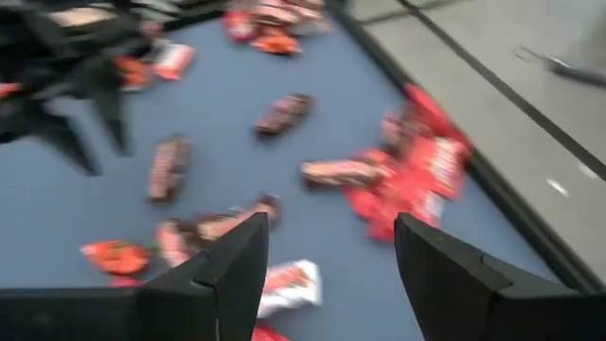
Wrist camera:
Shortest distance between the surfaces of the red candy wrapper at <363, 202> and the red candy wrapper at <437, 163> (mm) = 51
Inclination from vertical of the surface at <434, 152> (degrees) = 69
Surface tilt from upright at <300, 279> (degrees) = 71
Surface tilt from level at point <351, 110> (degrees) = 0
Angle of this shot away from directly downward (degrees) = 34
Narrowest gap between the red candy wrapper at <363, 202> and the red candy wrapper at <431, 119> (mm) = 102
